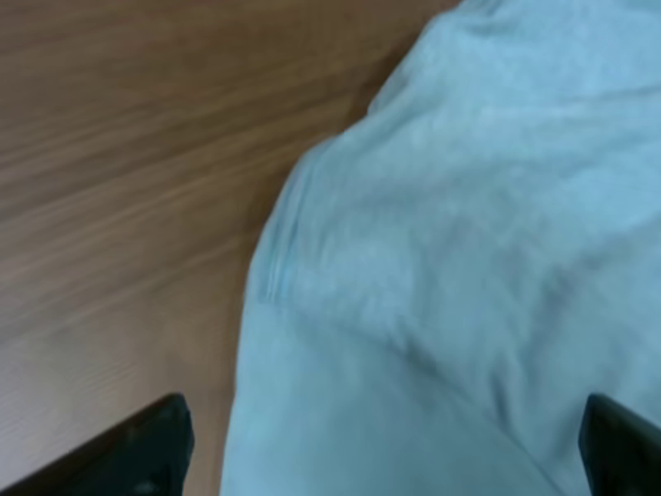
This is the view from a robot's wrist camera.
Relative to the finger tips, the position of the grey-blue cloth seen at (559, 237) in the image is higher.
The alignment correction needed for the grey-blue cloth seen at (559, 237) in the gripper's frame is 88 mm to the right and 26 mm down.
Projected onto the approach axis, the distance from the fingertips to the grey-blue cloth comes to 149 mm.
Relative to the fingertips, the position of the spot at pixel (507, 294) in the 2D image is higher.
